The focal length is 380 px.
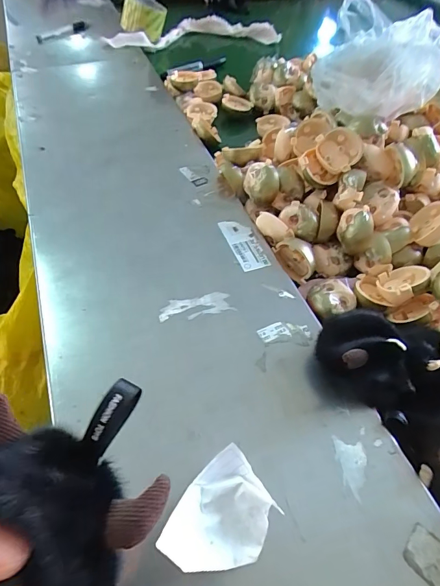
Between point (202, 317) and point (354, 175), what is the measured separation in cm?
22.1

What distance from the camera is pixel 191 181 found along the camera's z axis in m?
0.485

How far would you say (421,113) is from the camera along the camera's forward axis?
0.472 meters

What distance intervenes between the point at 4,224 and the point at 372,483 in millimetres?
919

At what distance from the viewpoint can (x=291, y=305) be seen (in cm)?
36.8

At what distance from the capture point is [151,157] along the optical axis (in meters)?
0.527

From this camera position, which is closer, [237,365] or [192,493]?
[192,493]

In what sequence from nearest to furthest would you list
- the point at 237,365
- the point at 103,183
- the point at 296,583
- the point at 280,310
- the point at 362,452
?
the point at 296,583 < the point at 362,452 < the point at 237,365 < the point at 280,310 < the point at 103,183

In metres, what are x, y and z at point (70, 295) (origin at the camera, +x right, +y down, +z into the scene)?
(-0.146, 0.003, 0.372)

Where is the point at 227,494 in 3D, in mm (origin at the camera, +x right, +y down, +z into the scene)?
(5, 136, 258)

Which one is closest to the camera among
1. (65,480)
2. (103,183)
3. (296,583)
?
(65,480)

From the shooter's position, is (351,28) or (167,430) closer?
(167,430)

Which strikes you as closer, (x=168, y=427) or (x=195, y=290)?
(x=168, y=427)

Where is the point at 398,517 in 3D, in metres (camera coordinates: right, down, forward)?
(0.121, 0.152, 0.259)

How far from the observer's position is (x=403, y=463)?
0.922 ft

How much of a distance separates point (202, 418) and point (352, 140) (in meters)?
0.337

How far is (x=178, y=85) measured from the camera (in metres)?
0.648

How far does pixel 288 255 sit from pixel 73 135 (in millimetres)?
364

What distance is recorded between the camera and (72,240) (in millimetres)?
418

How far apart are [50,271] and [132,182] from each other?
15.8 centimetres

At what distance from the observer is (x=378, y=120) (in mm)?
442

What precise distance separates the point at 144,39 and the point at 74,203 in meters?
0.496

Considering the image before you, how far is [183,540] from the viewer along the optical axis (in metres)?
0.234
